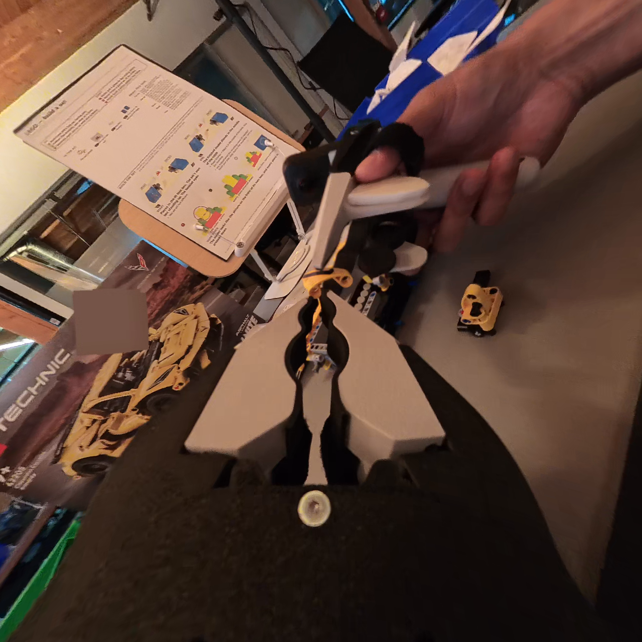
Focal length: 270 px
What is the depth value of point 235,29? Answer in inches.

151.6 in

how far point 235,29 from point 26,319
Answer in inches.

184.0 in

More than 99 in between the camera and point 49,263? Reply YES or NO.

YES

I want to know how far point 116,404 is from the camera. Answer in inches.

16.1 in

